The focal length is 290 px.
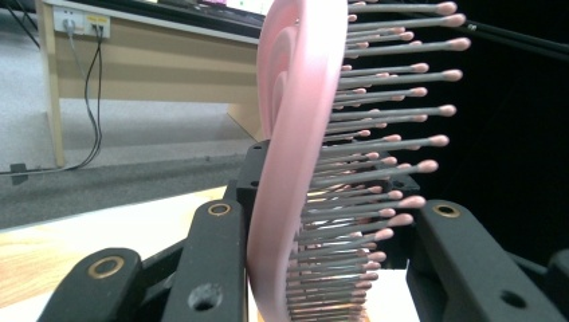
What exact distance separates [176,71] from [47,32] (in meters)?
0.479

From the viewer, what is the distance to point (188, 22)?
1162 millimetres

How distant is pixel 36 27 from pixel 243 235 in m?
3.398

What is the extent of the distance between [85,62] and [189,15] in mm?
450

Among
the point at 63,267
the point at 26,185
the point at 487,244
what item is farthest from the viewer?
the point at 26,185

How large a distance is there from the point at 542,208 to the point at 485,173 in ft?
0.614

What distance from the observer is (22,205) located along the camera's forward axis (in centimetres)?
109.8

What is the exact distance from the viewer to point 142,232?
338 millimetres

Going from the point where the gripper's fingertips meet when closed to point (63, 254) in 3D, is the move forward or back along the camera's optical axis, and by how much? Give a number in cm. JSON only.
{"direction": "forward", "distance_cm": 17.7}

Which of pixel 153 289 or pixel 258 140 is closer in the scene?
pixel 153 289

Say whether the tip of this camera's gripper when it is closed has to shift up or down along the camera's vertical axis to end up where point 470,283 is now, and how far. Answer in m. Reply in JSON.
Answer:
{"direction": "down", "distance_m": 0.020}

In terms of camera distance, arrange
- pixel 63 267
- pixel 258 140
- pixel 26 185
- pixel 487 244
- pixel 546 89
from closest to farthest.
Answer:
pixel 487 244 → pixel 63 267 → pixel 546 89 → pixel 26 185 → pixel 258 140

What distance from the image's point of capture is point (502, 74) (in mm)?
929

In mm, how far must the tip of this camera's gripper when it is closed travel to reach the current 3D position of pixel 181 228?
295

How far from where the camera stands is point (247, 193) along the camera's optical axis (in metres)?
0.086

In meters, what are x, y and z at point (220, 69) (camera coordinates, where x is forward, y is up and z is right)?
(1.503, 0.476, -0.329)

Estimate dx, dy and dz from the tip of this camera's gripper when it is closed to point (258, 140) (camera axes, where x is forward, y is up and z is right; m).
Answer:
(1.905, 0.148, -0.190)

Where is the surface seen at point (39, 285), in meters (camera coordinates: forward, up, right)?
(0.258, -0.111, -0.219)

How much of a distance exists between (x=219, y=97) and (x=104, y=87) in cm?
55.1

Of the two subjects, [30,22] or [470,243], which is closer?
[470,243]

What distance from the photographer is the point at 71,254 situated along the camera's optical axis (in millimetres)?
291

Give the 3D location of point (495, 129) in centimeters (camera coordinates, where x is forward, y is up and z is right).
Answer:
(97.0, 10.7, 71.0)

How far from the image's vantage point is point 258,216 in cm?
6.4

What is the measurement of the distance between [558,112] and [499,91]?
0.162 m

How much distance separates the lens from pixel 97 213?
1.120 ft

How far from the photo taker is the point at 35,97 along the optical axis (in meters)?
1.723

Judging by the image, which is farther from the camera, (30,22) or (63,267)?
(30,22)
